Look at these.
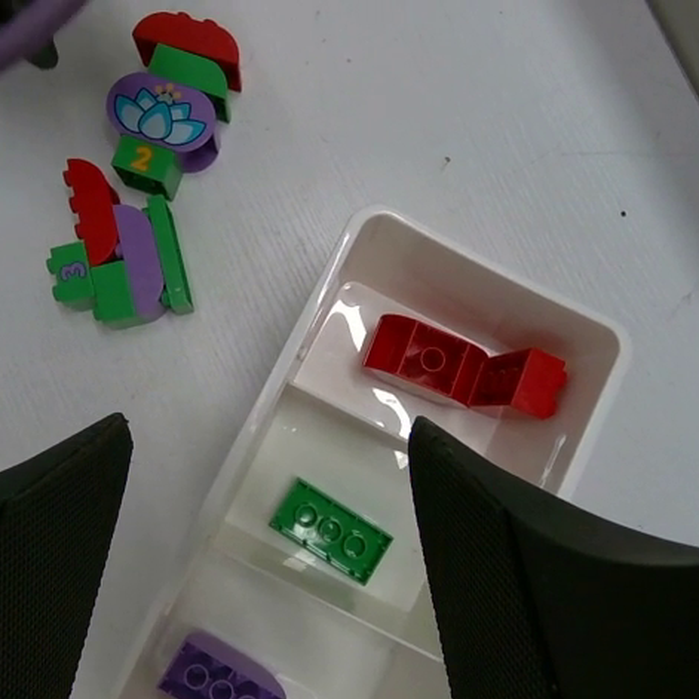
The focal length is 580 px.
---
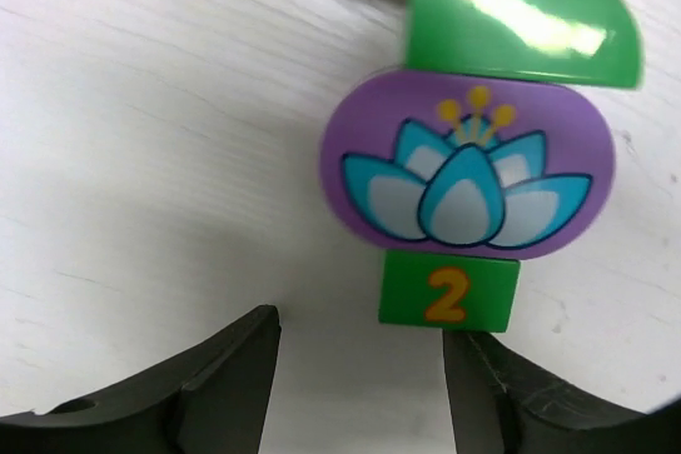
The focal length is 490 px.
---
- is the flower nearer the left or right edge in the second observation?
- right
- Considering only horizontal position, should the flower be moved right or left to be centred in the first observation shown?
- right
